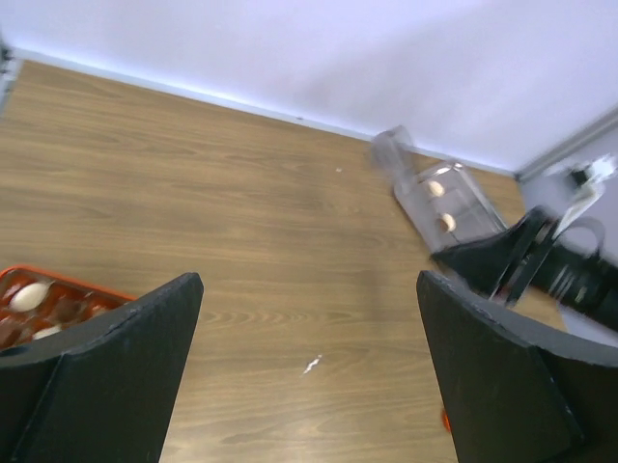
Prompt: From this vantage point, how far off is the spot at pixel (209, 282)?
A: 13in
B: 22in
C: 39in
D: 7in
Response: B

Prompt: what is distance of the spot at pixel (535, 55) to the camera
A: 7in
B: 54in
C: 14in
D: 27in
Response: D

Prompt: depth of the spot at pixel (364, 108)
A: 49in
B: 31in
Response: B

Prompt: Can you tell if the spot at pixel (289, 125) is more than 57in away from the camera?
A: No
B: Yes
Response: A

